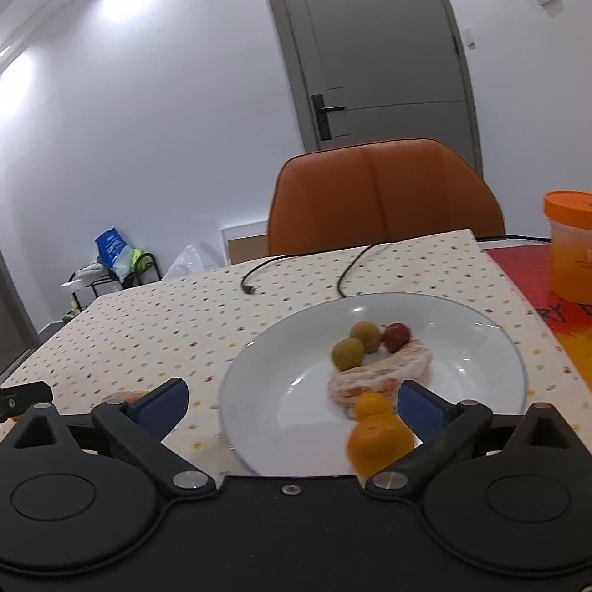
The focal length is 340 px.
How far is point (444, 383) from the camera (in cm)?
22.8
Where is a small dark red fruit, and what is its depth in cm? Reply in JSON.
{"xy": [396, 334], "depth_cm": 26.7}
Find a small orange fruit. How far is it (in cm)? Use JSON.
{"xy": [371, 403], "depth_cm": 20.3}
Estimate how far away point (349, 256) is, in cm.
50.2
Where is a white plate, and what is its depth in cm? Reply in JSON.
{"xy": [282, 426], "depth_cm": 22.9}
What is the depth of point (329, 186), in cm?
62.2
